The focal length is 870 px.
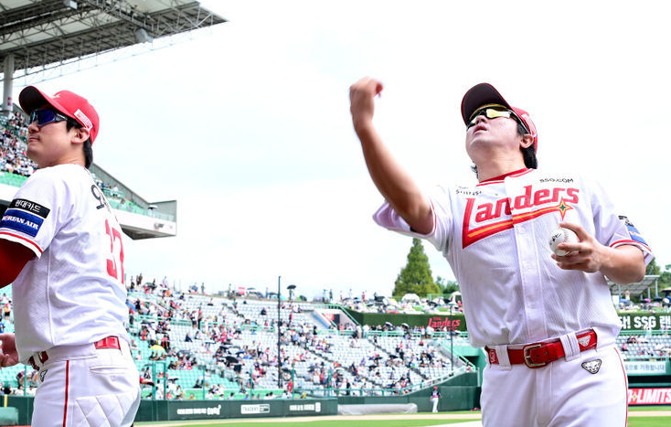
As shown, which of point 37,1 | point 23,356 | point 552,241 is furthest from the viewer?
point 37,1

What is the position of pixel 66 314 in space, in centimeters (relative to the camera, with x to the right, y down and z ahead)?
(-113, 43, 361)

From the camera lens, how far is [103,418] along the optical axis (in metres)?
3.55

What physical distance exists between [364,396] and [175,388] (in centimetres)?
816

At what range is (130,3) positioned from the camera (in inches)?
1780

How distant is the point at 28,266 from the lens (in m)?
3.68

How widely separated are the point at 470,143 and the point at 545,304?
82 cm

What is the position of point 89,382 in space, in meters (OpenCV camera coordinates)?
(-1.01, 0.70, 3.55)

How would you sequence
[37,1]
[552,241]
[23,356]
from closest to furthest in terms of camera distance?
[552,241], [23,356], [37,1]

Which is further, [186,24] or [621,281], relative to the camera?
[186,24]

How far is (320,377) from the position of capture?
146ft

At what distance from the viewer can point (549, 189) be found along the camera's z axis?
3.55m

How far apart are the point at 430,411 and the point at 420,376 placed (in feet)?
27.4

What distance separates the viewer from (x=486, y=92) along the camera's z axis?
3.78m

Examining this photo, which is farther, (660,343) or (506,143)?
(660,343)

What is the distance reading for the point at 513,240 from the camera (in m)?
3.45

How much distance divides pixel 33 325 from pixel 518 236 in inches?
79.3

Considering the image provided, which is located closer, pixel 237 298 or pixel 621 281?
pixel 621 281

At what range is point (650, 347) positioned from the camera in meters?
53.2

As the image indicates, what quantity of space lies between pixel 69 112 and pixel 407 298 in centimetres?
6615

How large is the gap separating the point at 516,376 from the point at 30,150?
2.40m

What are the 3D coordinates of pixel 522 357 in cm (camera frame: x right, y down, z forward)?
(70, 54, 332)

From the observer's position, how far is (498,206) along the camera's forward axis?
352 cm
